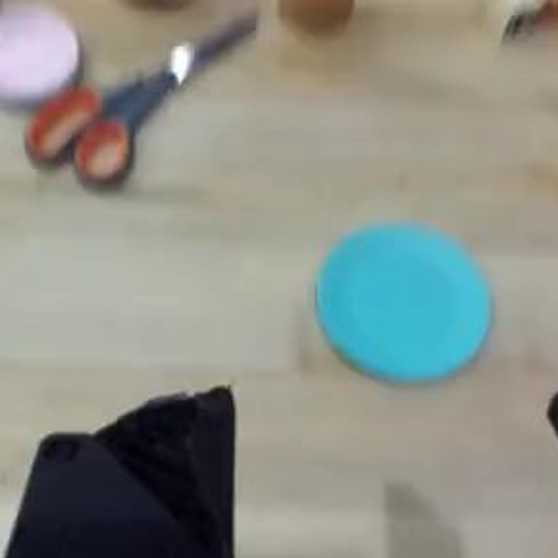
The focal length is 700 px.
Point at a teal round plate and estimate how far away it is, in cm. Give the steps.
Pixel: (405, 301)
Edges: (318, 303), (489, 303)
Apparent size = 489 − 318 = 171 px
Real size ≈ 11.4 cm
Depth = focal length × real size ÷ apparent size = 700 × 11.4 ÷ 171 = 46.7 cm
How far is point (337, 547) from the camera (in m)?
0.41
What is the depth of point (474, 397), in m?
0.45
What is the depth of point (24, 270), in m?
0.47
